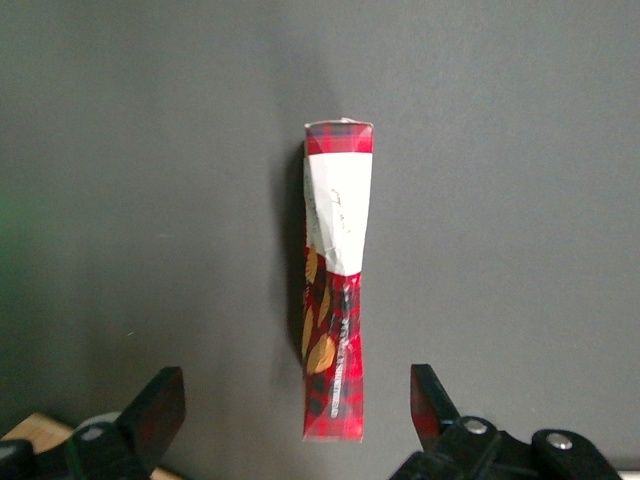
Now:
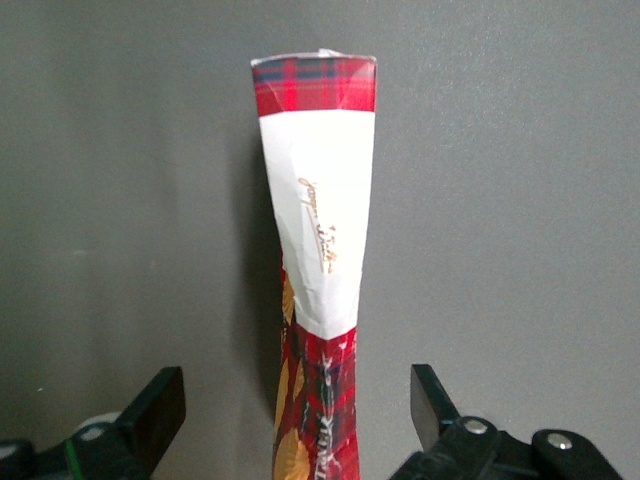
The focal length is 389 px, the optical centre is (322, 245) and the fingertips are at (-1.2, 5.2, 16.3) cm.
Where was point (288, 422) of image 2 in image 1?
[315, 340]
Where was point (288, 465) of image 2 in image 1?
[320, 354]
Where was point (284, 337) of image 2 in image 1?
[307, 293]
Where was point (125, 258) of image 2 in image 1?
[194, 239]
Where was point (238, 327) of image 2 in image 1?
[273, 287]
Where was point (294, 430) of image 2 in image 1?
[323, 335]
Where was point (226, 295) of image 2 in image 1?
[265, 265]
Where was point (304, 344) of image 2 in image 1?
[331, 281]
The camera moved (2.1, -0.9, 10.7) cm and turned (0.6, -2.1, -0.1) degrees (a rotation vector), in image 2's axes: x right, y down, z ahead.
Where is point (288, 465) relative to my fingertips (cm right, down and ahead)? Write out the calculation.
Match in image 1: (320, 354)
Lens distortion: small
With the camera's turn undone = (320, 354) rotated by (-0.6, 2.1, 0.1) degrees = (334, 358)
Parallax in y = 358 − 465 = -107 px
Pixels from centre = 358 − 245 = 113 px
Depth = (focal length × move down − pixels from centre × move ahead) ÷ parallax = (389 × (-0.9) − 113 × 10.7) ÷ (-107) = (-350.1 − 1209.1) ÷ (-107) = -1559.2 ÷ (-107) = 14.6 cm
Right of the camera = (x − centre x) × depth ÷ focal length = (288 − 322) × 14.6 ÷ 389 = -1.3 cm
Down from the camera = (y − centre y) × depth ÷ focal length = (465 − 245) × 14.6 ÷ 389 = 8.3 cm
From the fingertips = (right, down, depth) − fingertips = (-1.3, 8.3, 14.6) − (-1.2, 5.2, 16.3) = (-0.1, 3.1, -1.7) cm
Between the fingers? no
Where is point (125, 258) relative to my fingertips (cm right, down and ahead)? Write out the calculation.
Match in image 1: (194, 239)
Lens distortion: small
With the camera's turn undone = (194, 239) rotated by (-0.6, 2.1, 0.1) degrees = (210, 243)
Parallax in x = 210 − 125 = 85 px
Pixels from centre = 210 − 322 = -112 px
Depth = (focal length × move right − pixels from centre × move ahead) ÷ parallax = (389 × 2.1 − (-112) × 10.7) ÷ 85 = (816.9 − (-1198.4)) ÷ 85 = 2015.3 ÷ 85 = 23.7 cm
Right of the camera = (x − centre x) × depth ÷ focal length = (125 − 322) × 23.7 ÷ 389 = -12.0 cm
Down from the camera = (y − centre y) × depth ÷ focal length = (258 − 245) × 23.7 ÷ 389 = 0.8 cm
From the fingertips = (right, down, depth) − fingertips = (-12.0, 0.8, 23.7) − (-1.2, 5.2, 16.3) = (-10.8, -4.4, 7.4) cm
Between the fingers? no
